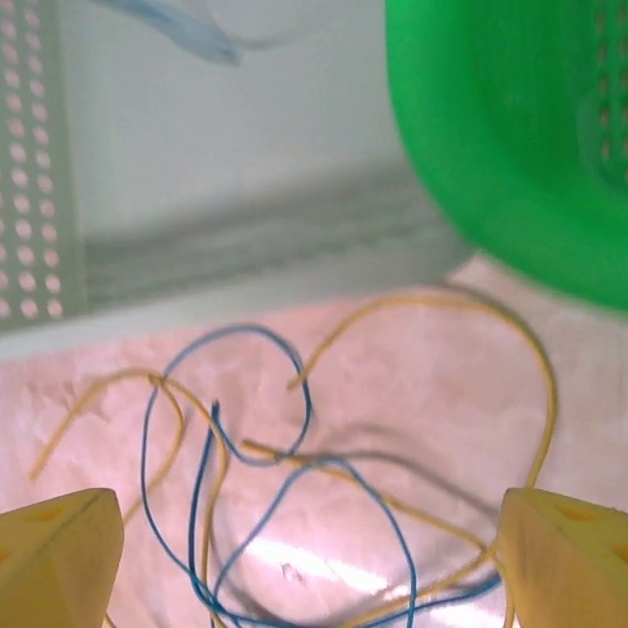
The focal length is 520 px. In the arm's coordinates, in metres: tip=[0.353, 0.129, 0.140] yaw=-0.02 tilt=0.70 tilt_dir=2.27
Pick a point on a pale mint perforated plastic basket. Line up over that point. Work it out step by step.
Pale mint perforated plastic basket: pixel (126, 186)
Spot straight below the gripper: (463, 421)
Gap right in the image ≈ -0.184 m
Gap up in the image ≈ 0.122 m
Image right, in the arm's axes = (cos(yaw), sin(yaw)) = (cos(-0.02), sin(-0.02)) = (1.000, -0.020)
Image up, in the arm's axes = (-sin(yaw), cos(yaw)) = (0.020, 1.000)
Move = gap right × image right + gap up × image up = -0.184 × (1.000, -0.020) + 0.122 × (0.020, 1.000) = (-0.182, 0.126) m
New position = tip + move = (0.353, 0.129) + (-0.182, 0.126) = (0.171, 0.255) m
Distance to move = √((-0.182)² + 0.126²) = 0.221 m
Already lined up (within 0.02 m)? 0.221 ≥ 0.02, so no
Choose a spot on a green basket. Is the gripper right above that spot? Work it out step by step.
Green basket: pixel (561, 123)
Spot straight below the gripper: (463, 421)
Gap right in the image ≈ 0.040 m
Gap up in the image ≈ 0.109 m
Image right, in the arm's axes = (cos(yaw), sin(yaw)) = (cos(-0.02), sin(-0.02)) = (1.000, -0.020)
Image up, in the arm's axes = (-sin(yaw), cos(yaw)) = (0.020, 1.000)
Move = gap right × image right + gap up × image up = 0.040 × (1.000, -0.020) + 0.109 × (0.020, 1.000) = (0.042, 0.108) m
New position = tip + move = (0.353, 0.129) + (0.042, 0.108) = (0.395, 0.237) m
Distance to move = √(0.042² + 0.108²) = 0.116 m
Lined up (within 0.02 m)? 0.116 ≥ 0.02, so no
